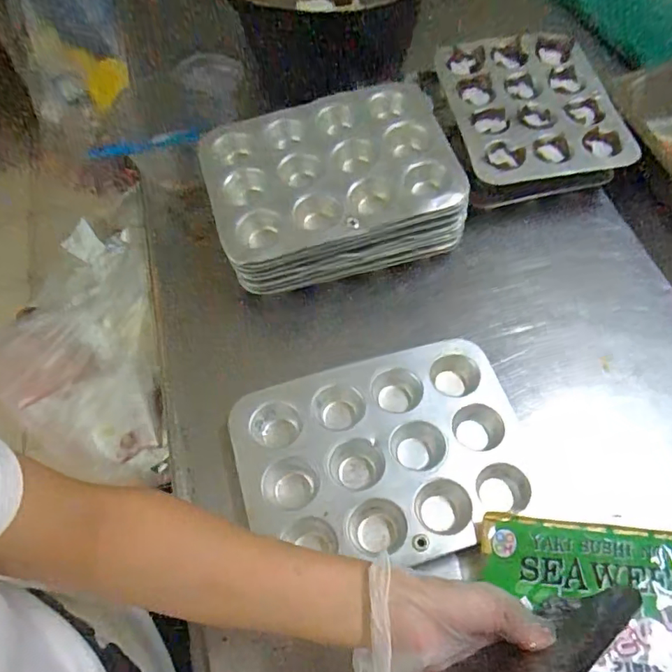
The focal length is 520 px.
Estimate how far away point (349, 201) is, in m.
0.52
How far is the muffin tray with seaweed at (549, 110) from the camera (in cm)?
62.1
